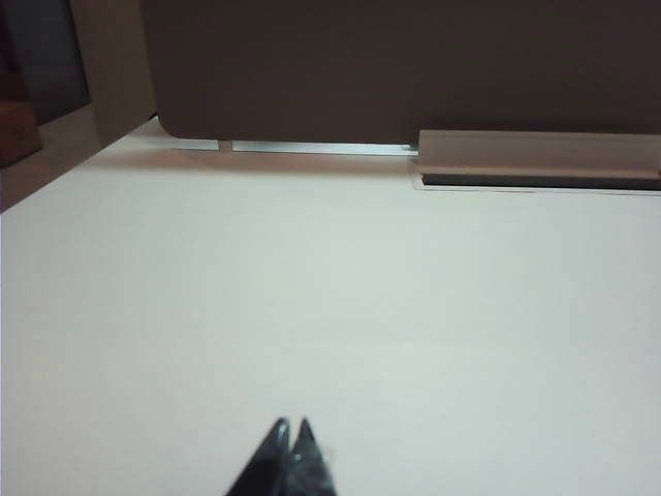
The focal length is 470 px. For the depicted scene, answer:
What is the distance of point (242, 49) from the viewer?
690 millimetres

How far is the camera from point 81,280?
43.2cm

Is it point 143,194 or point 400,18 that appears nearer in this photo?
point 143,194

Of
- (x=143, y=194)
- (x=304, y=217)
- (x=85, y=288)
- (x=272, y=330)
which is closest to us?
(x=272, y=330)

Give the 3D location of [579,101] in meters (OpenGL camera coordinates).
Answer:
(0.359, 0.220, -0.703)

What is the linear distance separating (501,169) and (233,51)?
0.44 m

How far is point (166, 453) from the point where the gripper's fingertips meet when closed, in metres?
0.21

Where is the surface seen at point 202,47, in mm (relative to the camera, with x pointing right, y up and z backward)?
(-201, 297, -693)

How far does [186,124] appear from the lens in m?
0.76

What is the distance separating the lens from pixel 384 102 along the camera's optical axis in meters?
0.72

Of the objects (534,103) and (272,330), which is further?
(534,103)

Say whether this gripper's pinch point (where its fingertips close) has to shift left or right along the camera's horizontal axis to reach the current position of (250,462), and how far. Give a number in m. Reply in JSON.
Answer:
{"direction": "left", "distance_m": 0.041}

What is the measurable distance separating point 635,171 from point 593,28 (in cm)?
22.5

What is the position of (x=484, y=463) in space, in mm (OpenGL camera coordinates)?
(83, -122, -268)

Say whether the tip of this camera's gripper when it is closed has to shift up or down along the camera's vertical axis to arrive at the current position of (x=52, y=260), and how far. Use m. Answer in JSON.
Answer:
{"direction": "up", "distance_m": 0.026}

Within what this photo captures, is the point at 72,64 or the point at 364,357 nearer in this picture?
the point at 364,357

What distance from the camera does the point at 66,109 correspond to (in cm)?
185.0

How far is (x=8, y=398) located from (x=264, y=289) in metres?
0.20

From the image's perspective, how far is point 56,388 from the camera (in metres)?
0.32

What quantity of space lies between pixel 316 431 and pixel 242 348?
9.5 centimetres

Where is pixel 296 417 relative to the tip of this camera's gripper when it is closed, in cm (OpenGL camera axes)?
(-1.7, -6.8, -20.0)

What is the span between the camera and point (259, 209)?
1.898ft

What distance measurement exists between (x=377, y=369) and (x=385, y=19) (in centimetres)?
52.0

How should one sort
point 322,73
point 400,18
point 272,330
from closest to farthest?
point 272,330, point 400,18, point 322,73

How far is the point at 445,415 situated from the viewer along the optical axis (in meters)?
0.30

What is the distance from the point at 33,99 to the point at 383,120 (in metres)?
1.72

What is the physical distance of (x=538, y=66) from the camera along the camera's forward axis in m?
0.68
